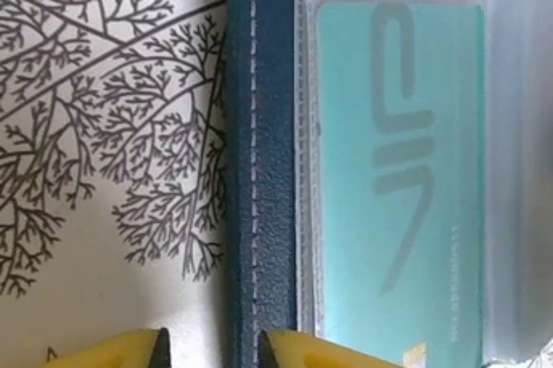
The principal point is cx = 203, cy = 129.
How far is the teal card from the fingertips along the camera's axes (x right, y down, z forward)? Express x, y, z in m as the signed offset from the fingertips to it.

(0.035, -0.029, 0.025)

